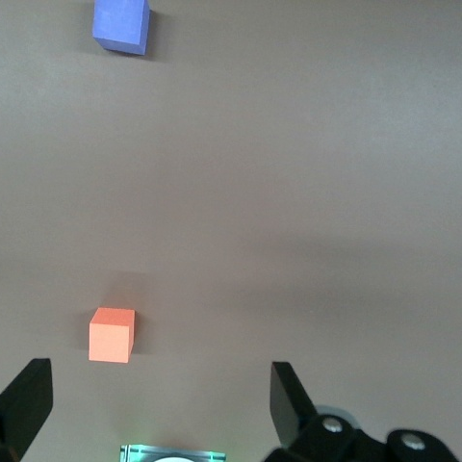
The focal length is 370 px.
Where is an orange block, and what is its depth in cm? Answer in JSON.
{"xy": [111, 335], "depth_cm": 56.5}
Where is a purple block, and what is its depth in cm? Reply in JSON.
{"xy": [120, 24], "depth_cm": 45.4}
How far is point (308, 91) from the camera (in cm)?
53.6
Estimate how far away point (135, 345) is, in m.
0.633
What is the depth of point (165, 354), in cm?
63.8
